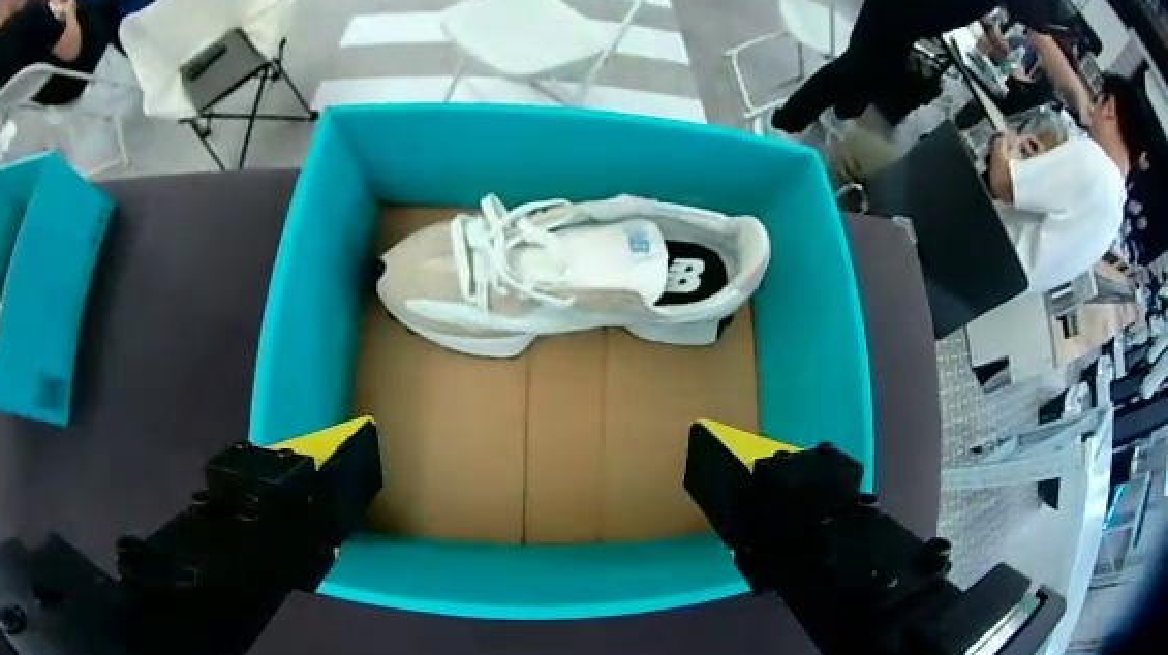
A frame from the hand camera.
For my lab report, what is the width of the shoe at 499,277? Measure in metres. 0.09 metres
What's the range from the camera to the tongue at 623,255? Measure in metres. 0.28 metres
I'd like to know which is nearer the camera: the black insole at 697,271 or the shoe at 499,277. the shoe
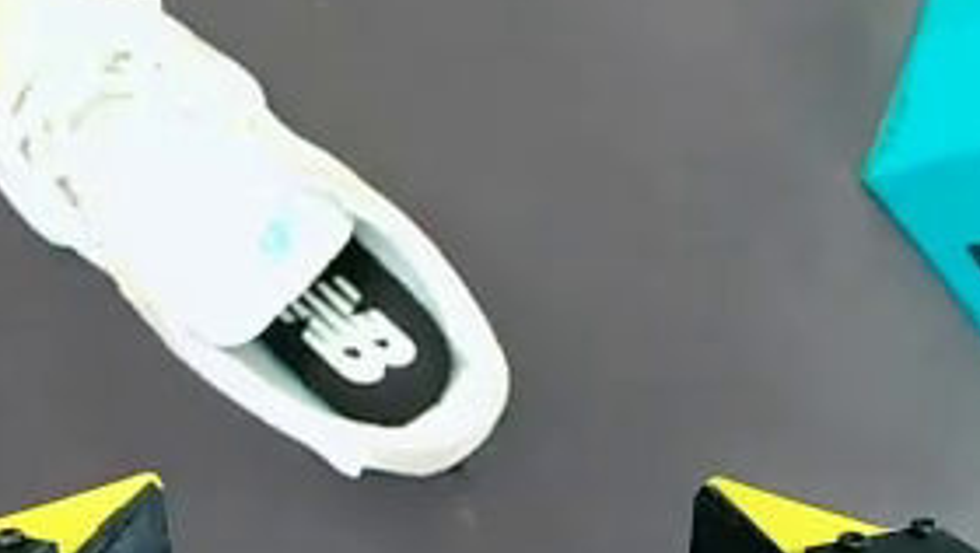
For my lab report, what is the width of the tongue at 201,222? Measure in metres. 0.06 metres
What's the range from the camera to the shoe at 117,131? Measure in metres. 0.24 metres
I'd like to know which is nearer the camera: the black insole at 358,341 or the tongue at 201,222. the tongue
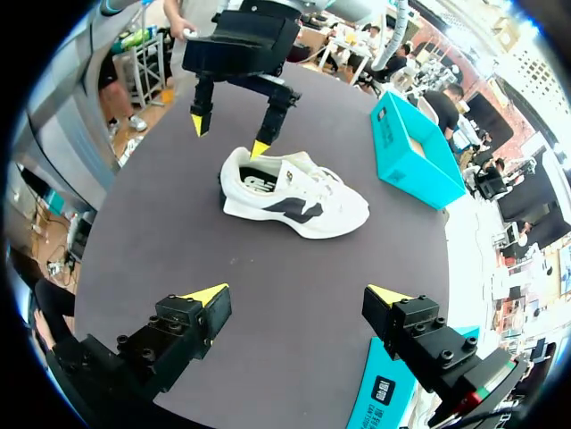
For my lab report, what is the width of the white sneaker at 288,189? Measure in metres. 0.13 metres
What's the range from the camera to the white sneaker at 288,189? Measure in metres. 0.27 metres
